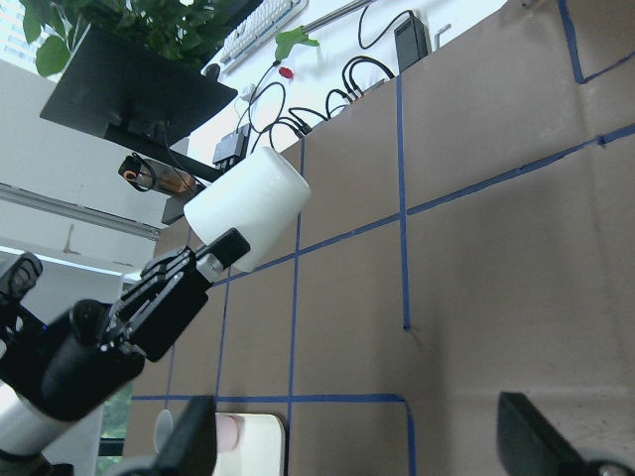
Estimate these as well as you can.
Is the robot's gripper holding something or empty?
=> The black gripper in view appears to be holding a white object.
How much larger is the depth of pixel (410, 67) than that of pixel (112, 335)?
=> 35.3 cm
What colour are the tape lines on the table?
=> Dark blue
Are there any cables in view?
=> Yes, black cables near the top
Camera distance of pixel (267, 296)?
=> 85.0 cm
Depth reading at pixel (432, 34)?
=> 79.5 cm
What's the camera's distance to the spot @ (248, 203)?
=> 40.4 cm
